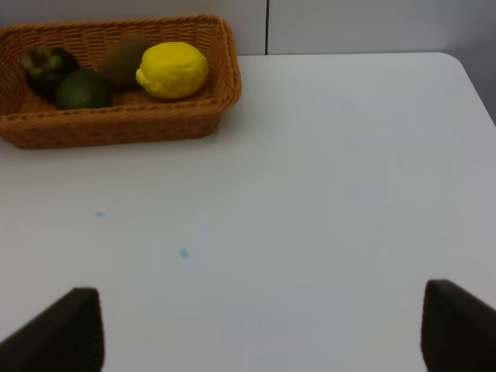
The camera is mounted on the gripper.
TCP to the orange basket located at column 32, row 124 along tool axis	35.8 centimeters.
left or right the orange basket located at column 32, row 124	Left.
